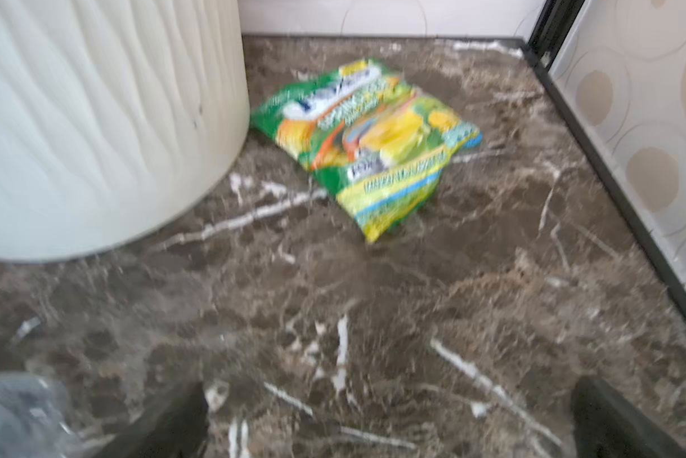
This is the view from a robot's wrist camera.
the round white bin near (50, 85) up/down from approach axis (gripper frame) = Up: 2.0 inches
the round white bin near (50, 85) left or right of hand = Left
